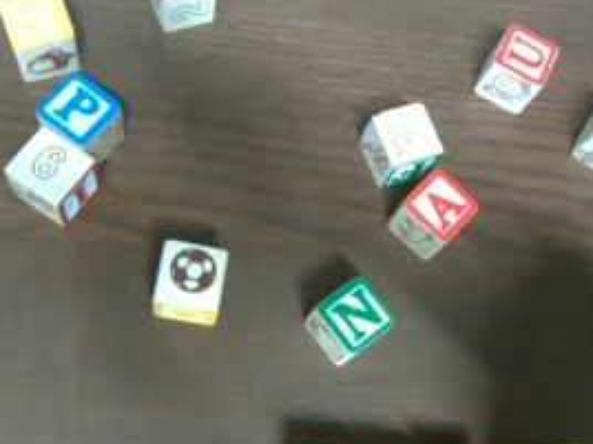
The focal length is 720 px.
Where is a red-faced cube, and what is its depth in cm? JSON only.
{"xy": [439, 208], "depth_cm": 35.7}
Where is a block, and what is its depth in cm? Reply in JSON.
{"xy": [34, 9], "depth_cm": 34.7}
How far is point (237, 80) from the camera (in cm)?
39.1
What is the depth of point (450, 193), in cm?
36.0
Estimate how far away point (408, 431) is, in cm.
35.8
